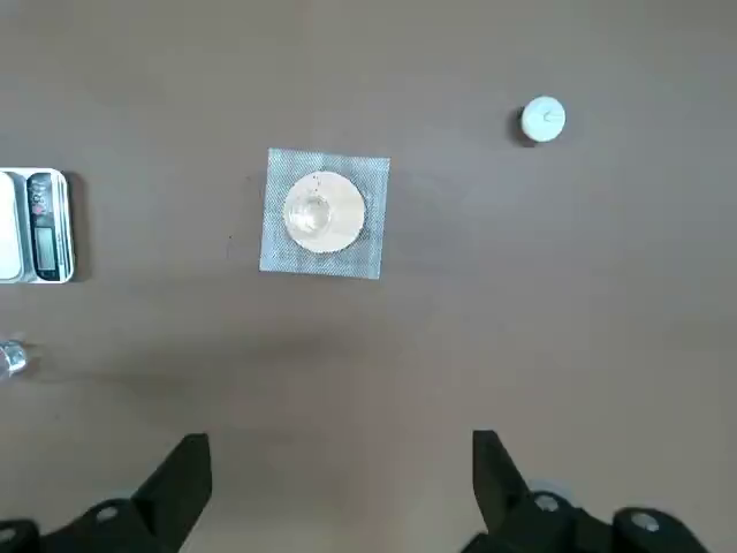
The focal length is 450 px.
Depth aside, aligning with the pale round disc at 324,204 needs a move of 0.04 m to the left and 0.09 m up.
In camera coordinates, the pale round disc at 324,204 has a depth of 0.45 m.
